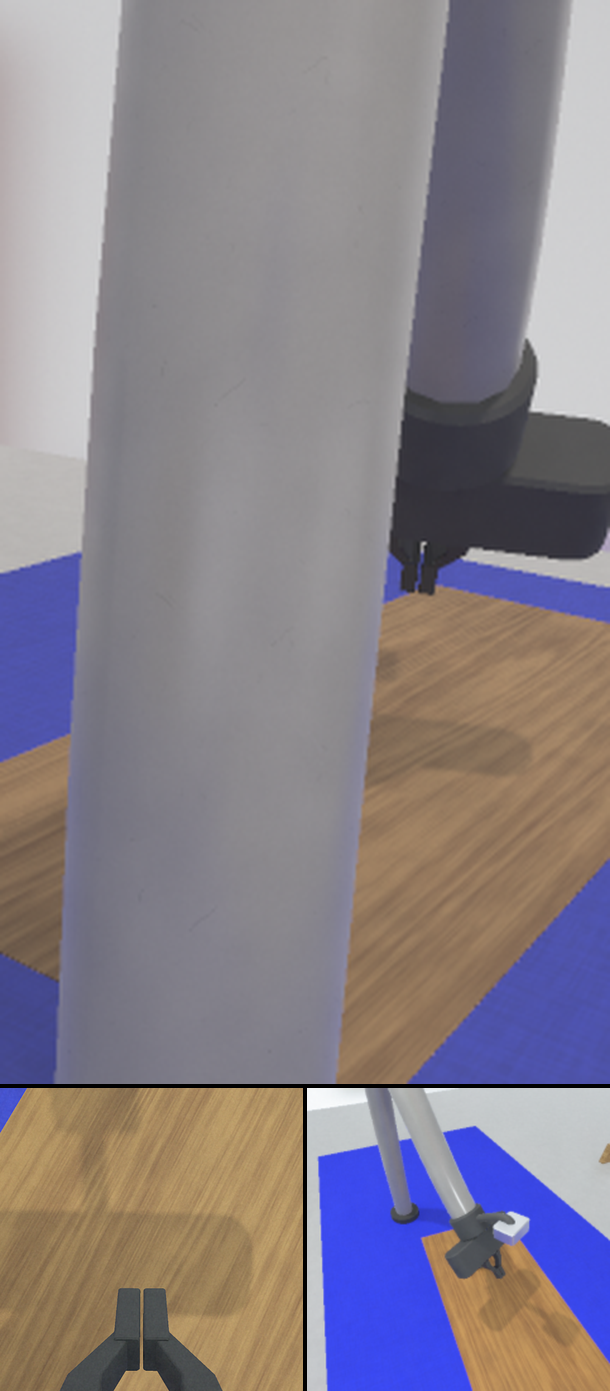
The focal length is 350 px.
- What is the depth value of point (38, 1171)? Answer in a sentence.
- It's roughly 24 centimeters from the lens.
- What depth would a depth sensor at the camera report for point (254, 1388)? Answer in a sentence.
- I'd estimate 21 centimeters.
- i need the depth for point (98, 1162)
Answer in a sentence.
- The camera is 24 centimeters from point (98, 1162).
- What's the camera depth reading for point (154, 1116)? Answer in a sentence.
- Its depth is about 24 centimeters.
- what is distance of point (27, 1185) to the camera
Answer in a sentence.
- The depth is 24 centimeters.
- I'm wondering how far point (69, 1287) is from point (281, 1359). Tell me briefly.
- Close to 14 centimeters.
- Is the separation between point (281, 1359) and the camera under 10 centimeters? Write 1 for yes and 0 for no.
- 0
